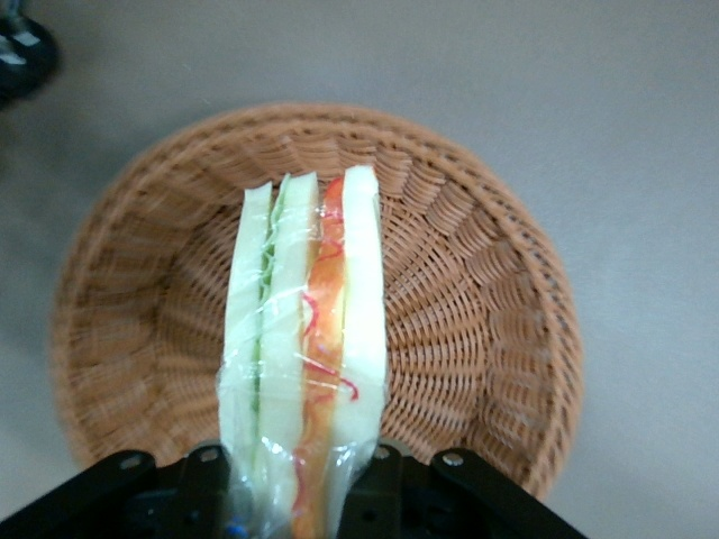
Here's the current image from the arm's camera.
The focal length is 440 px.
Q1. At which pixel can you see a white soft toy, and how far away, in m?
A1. can't see any white soft toy

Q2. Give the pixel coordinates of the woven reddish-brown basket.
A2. <472, 326>

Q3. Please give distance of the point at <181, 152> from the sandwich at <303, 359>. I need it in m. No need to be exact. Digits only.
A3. 0.15

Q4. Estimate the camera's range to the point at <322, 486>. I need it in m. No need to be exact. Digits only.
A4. 0.10

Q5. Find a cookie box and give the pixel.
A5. can't see any cookie box

